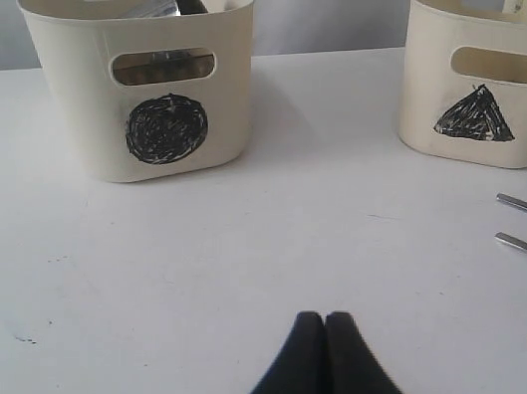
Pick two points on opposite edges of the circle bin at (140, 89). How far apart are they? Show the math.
Actual span: about 14.9 cm
Opposite edges: (54, 91), (249, 91)
Span in pixels = 249 - 54 = 195 px
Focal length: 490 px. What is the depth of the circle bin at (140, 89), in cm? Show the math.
Distance = focal length * actual span / span in pixels = 490 * 14.9 / 195 = 37.4 cm
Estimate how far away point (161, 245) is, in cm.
36.6
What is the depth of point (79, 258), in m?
0.348
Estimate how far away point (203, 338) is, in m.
0.299
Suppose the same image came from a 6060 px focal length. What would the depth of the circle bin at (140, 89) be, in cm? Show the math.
Distance = focal length * actual span / span in pixels = 6060 * 14.9 / 195 = 463.0 cm
